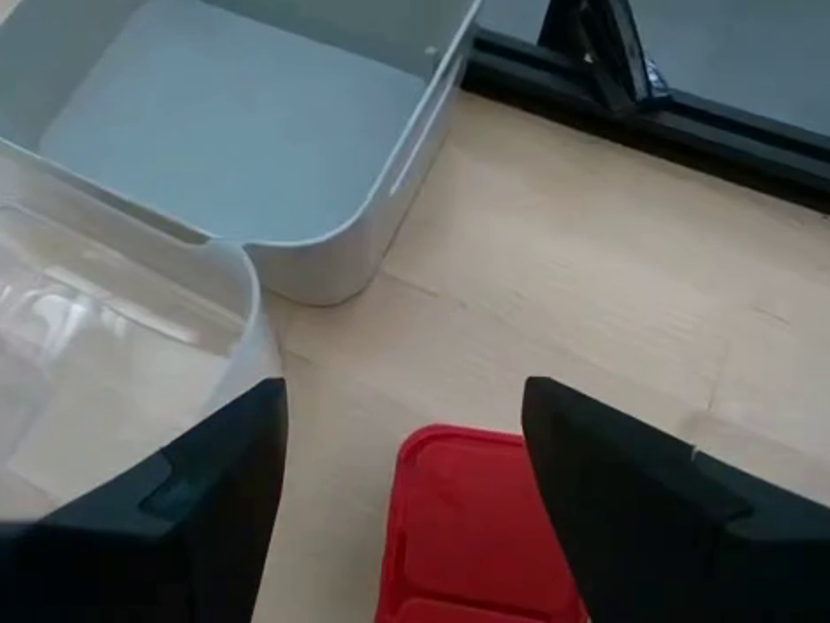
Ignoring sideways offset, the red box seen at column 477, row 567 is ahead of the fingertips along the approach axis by 9 millimetres.
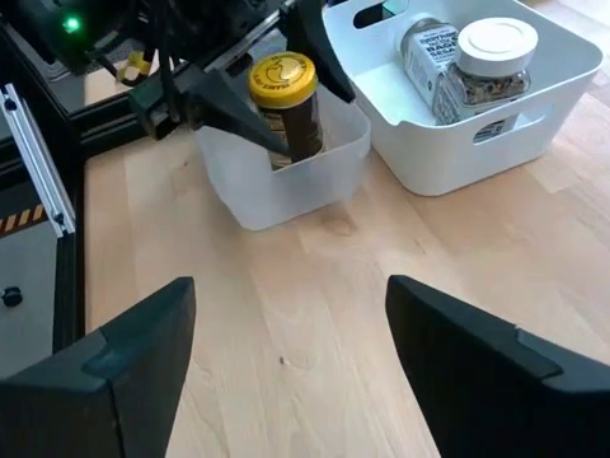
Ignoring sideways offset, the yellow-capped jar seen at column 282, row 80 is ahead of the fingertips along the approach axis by 205 millimetres.
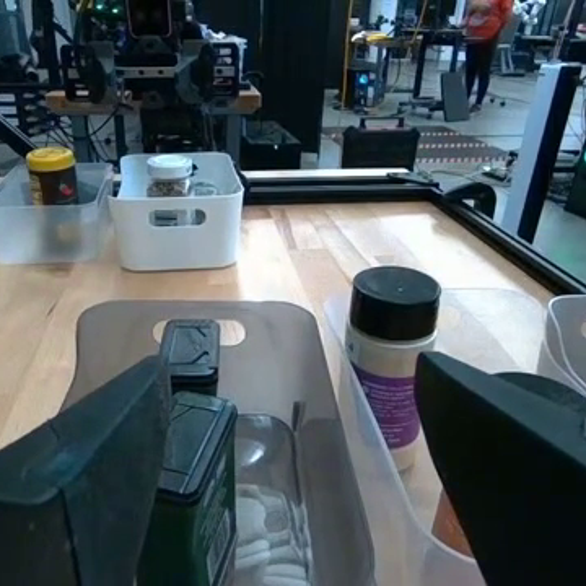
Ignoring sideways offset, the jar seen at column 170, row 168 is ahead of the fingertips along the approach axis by 424 millimetres.
